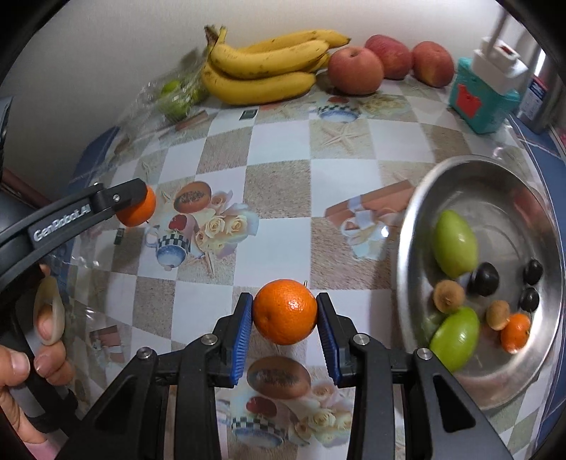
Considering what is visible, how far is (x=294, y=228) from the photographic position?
187 mm

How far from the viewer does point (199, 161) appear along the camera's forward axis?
240 mm

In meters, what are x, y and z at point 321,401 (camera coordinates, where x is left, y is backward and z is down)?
(-0.032, -0.139, 0.127)

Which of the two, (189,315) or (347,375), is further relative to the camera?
(189,315)

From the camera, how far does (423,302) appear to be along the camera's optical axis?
143mm

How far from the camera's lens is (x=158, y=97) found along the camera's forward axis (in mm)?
315

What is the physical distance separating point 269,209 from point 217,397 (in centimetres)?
18.3

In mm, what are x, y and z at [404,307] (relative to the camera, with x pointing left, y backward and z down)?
(-79, -120, 42)

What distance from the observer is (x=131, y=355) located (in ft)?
0.61

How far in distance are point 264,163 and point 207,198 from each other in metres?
0.07

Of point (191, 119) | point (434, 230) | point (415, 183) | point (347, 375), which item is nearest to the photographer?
point (347, 375)

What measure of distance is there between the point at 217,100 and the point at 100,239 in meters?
0.29

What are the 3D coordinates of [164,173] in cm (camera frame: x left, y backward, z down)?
(15.8, -25.2, -9.5)

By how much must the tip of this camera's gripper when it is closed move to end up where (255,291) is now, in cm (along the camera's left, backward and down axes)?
(2.3, -5.0, 0.4)

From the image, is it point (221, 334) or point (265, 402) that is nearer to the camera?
point (221, 334)

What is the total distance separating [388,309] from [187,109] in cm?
37.8

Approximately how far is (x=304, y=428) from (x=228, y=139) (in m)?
0.31

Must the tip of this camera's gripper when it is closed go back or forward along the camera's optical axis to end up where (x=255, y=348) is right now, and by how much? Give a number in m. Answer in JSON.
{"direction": "forward", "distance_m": 0.036}

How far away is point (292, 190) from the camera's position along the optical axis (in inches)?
7.79

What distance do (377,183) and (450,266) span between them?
0.10 metres

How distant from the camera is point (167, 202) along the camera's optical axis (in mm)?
236

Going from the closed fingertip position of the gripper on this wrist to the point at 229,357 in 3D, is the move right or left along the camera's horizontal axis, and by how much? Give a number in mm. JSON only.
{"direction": "left", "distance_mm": 20}

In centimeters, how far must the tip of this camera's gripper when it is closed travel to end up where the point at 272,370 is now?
7.3

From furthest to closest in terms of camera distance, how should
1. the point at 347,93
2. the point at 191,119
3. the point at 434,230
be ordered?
the point at 191,119 > the point at 347,93 > the point at 434,230

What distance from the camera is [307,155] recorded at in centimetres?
20.5

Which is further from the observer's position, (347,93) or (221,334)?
(347,93)

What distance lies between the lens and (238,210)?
20.7cm
